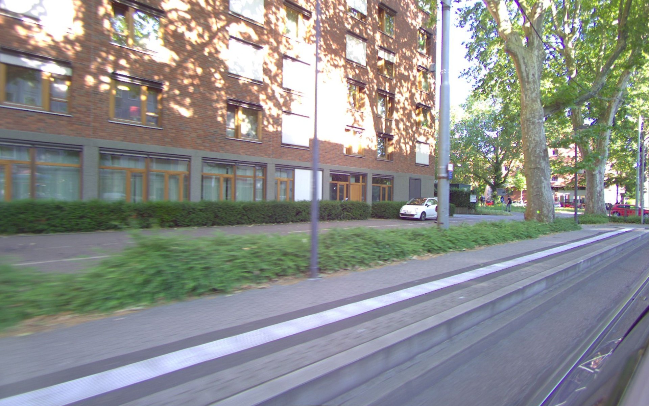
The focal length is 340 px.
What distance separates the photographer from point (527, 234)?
1114cm

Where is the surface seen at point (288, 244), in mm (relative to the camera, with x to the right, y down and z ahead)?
(-508, 701, 5385)

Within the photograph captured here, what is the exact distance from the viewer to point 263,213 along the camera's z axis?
15993 mm

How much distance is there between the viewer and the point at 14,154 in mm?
12041

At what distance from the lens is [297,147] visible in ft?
64.2

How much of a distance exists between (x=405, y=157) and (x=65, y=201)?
21.8m

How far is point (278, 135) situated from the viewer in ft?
61.3

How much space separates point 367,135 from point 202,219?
13.6 meters

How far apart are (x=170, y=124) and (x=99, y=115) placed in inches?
106

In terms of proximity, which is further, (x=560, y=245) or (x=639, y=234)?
(x=639, y=234)

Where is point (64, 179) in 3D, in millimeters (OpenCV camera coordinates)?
(-9740, -709, 12781)

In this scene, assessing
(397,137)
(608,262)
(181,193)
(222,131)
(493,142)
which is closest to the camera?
(608,262)

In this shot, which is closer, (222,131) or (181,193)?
(181,193)

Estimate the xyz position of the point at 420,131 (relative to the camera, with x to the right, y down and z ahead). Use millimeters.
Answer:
(8314, -5360, 27766)

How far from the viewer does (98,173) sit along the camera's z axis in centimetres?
1343

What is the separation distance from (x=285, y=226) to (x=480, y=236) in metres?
8.32

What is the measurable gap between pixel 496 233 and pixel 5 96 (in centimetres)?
1661

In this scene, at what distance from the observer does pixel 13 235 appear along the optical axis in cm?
1017

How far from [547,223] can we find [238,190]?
14002 mm

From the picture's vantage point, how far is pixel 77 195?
13.0 meters

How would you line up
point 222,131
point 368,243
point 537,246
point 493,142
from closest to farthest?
point 368,243, point 537,246, point 222,131, point 493,142

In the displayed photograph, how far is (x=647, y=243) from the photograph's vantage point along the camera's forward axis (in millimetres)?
11122

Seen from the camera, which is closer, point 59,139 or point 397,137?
point 59,139
